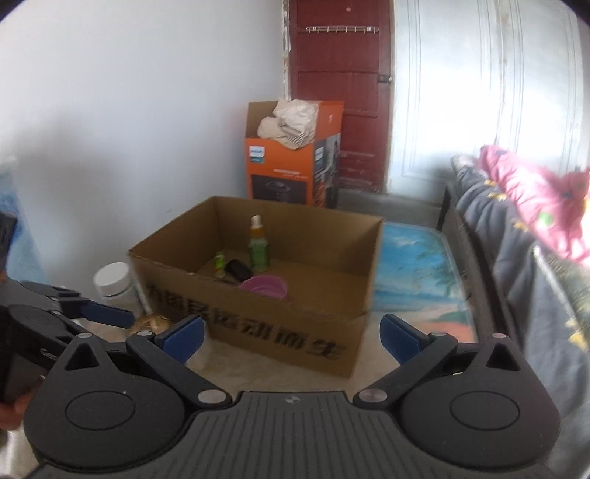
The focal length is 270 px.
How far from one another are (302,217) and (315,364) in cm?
23.1

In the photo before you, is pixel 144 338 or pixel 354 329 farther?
pixel 354 329

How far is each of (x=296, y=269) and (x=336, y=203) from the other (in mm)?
1423

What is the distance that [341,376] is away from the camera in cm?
26.1

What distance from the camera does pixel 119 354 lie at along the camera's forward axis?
0.221 feet

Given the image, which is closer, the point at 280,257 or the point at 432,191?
the point at 280,257

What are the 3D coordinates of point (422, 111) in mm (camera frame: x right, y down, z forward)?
(894, -974, 1595)

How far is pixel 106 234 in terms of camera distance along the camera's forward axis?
83.7 cm

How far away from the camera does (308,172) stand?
1.328 meters

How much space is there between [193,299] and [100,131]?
83.4 cm

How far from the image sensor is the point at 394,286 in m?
0.416

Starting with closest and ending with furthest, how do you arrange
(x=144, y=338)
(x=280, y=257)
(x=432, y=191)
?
(x=144, y=338) < (x=280, y=257) < (x=432, y=191)

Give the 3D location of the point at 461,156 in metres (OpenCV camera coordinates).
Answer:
(0.770, -0.435, 1.050)

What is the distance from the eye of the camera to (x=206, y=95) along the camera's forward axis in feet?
3.764

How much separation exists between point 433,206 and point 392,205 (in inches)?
13.42

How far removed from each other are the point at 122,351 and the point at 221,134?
57.42 inches

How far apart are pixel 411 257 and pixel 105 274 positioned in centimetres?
49.4

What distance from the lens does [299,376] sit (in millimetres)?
279

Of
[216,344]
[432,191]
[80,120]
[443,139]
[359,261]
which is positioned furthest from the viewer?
[432,191]

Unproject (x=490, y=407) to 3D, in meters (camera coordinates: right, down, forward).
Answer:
(0.044, 0.035, 0.043)

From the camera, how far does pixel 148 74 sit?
0.802 m

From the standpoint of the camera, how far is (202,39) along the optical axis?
0.984 metres

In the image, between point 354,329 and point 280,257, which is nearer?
point 354,329
